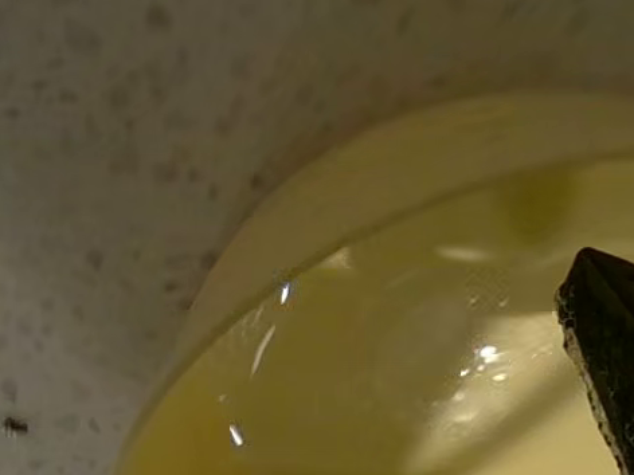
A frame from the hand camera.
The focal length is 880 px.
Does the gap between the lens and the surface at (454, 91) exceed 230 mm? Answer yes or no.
no
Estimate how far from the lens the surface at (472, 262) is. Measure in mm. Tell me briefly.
From the viewpoint of this photo, the surface at (472, 262) is 151 mm away.
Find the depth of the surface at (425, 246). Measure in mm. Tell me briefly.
From the viewpoint of this photo, the surface at (425, 246) is 149 mm away.
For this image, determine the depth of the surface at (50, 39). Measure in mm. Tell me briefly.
The distance between the lens and the surface at (50, 39) is 128 mm.
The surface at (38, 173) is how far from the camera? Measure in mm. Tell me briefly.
The distance from the camera to the surface at (38, 173) is 138 mm.
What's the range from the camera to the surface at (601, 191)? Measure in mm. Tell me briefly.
From the lens, the surface at (601, 191) is about 146 mm away.
